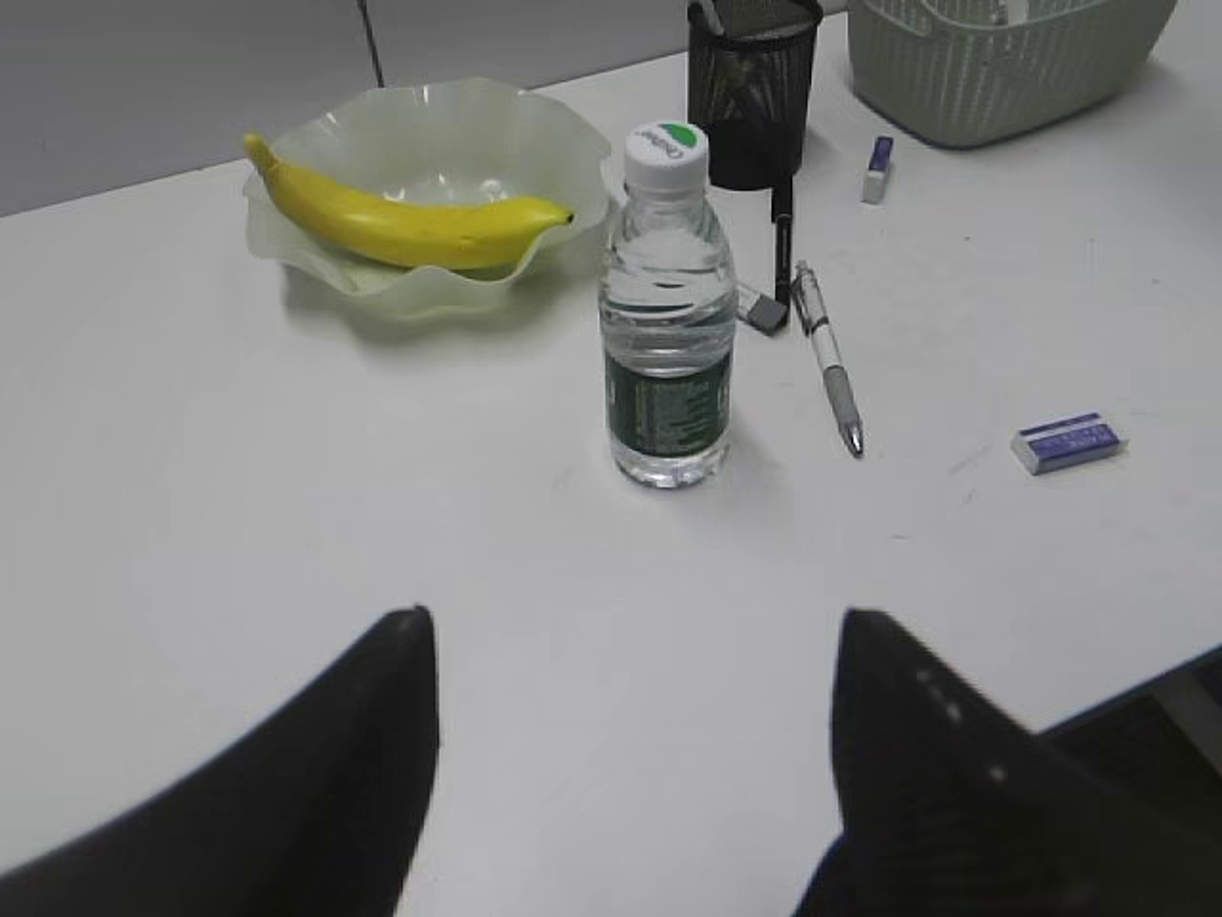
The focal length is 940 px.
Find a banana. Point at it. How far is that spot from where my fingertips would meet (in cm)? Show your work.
Where the fingertips would meet: pixel (629, 670), depth ≈ 12.0 cm
Banana: pixel (401, 234), depth ≈ 54.6 cm
Forward = object depth - fingertip depth = 54.6 - 12.0 = 42.6 cm
Right of the fingertips ≈ -12.4 cm
Down from the fingertips ≈ -14.2 cm
Distance = √(forward² + right² + down²) = √(42.6² + (-12.4)² + (-14.2)²) = 46.6 cm
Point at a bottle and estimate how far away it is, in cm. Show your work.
Pixel: (669, 291)
Opposite edges: (600, 304), (736, 304)
Span in the image = 736 - 600 = 136 px
True span ≈ 5.5 cm
Distance = focal length × true span / span in the image = 940 × 5.5 / 136 = 38.0 cm
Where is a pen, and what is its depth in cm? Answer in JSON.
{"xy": [808, 297], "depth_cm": 52.9}
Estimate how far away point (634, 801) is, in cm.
35.3
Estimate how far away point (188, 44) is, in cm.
61.5
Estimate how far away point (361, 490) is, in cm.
46.2
